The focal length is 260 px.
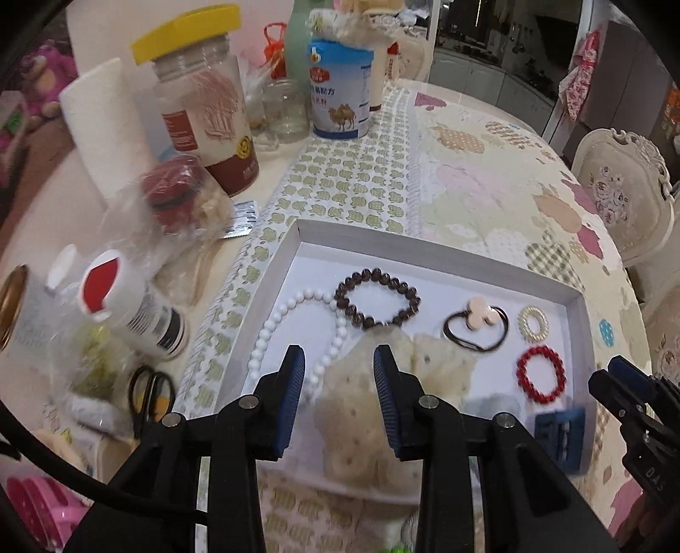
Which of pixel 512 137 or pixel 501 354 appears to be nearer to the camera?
pixel 501 354

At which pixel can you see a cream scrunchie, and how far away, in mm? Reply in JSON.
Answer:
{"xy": [370, 400], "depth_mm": 157}

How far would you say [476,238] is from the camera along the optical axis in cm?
28.2

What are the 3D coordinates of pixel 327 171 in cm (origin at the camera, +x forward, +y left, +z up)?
(33.9, 1.8, 15.9)

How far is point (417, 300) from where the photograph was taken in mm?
229

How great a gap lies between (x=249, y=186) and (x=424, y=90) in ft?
2.04

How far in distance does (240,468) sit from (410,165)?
39.9cm

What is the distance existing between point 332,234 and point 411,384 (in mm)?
189

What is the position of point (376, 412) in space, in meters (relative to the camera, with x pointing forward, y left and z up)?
(0.155, -0.024, -0.082)

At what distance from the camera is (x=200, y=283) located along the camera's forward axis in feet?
0.81

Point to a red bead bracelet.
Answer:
(541, 374)

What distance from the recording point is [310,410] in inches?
7.35

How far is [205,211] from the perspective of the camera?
234 millimetres

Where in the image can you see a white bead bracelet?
(298,330)

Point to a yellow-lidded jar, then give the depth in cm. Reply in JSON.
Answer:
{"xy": [200, 98], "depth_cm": 19.5}

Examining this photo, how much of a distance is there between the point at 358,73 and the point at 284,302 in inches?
13.41

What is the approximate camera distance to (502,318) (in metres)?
0.22

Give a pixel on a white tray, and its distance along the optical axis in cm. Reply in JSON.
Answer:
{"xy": [429, 252], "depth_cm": 24.0}

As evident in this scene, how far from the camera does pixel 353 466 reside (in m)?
0.14

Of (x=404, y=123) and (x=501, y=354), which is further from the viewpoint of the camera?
(x=404, y=123)

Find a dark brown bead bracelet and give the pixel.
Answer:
(376,299)

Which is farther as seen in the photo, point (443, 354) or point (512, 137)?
point (512, 137)

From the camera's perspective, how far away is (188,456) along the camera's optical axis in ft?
0.18
